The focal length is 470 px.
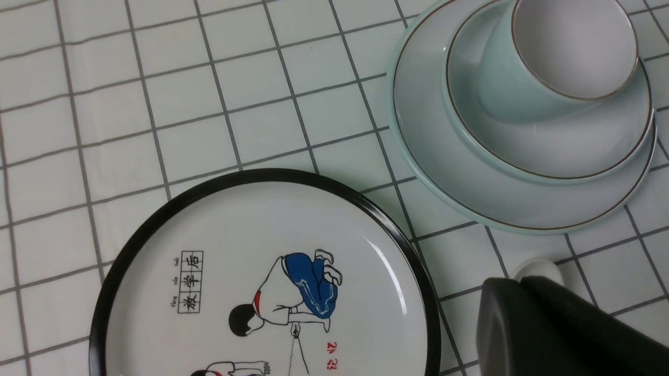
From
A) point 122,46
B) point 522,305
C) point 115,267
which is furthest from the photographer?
point 122,46

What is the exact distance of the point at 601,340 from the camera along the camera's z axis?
3.61 inches

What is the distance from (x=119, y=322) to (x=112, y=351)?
0.60 inches

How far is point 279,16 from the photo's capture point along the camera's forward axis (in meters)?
0.343

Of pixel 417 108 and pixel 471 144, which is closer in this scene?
pixel 471 144

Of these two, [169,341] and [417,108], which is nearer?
[169,341]

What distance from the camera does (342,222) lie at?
28.8cm

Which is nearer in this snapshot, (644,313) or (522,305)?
(522,305)

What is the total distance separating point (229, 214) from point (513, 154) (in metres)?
0.184

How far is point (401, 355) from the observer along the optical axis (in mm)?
270

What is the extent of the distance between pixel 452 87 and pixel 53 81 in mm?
262

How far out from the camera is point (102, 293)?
258mm

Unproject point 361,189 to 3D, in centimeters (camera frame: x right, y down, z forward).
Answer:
(1.7, -0.3, 30.8)

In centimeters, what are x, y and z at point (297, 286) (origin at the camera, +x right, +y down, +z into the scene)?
(-2.3, 5.5, 28.1)

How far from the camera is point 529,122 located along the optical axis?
0.290 m

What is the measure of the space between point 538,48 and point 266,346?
0.222m

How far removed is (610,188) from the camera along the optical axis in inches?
11.92

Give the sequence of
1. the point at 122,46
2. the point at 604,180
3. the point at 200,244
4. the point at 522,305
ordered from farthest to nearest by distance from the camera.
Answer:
the point at 122,46 > the point at 604,180 > the point at 200,244 > the point at 522,305

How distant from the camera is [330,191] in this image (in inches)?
11.16

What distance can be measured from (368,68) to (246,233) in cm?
14.5

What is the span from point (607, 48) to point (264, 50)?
21.4 cm

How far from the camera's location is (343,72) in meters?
0.333

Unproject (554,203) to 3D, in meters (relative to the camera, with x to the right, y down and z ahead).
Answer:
(0.138, 0.006, 0.301)
